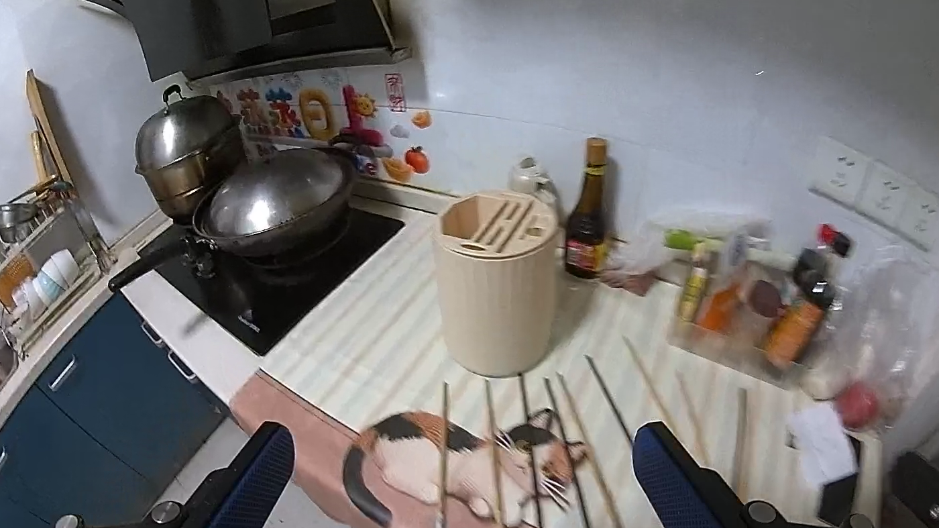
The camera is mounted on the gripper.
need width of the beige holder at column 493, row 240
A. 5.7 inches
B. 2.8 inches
A
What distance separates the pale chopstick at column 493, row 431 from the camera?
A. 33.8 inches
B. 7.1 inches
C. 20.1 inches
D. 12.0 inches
C
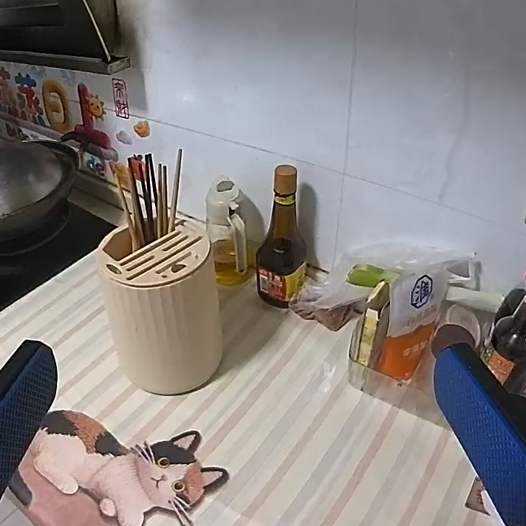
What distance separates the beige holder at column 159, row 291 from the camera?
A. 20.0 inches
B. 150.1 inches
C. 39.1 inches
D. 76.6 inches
A
